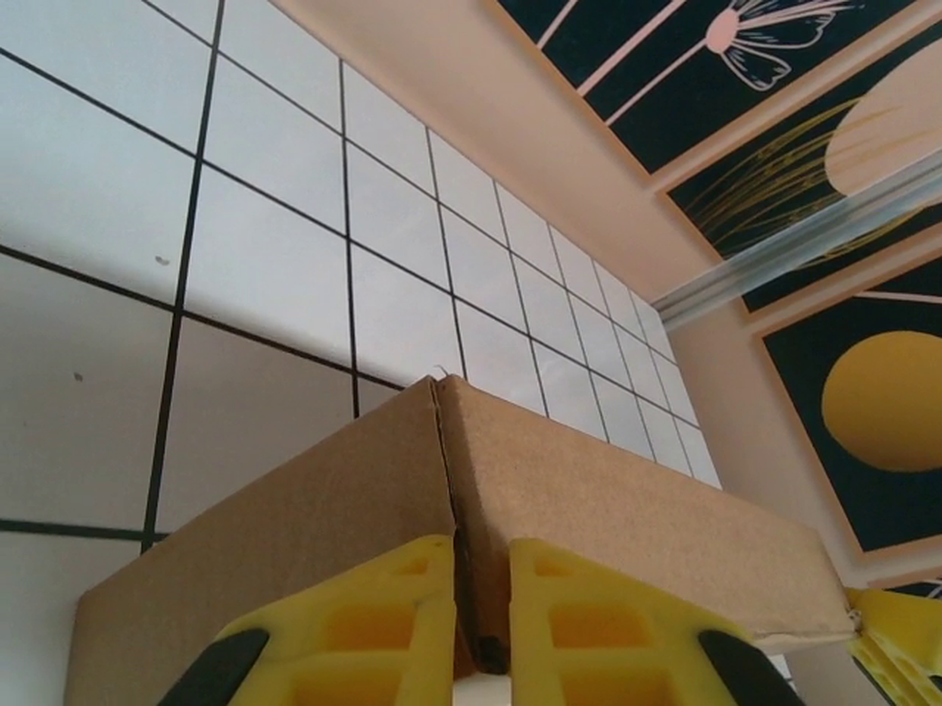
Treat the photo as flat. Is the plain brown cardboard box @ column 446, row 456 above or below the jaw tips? Above.
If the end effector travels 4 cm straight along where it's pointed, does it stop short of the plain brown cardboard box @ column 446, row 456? No.
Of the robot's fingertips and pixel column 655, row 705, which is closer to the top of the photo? The robot's fingertips.
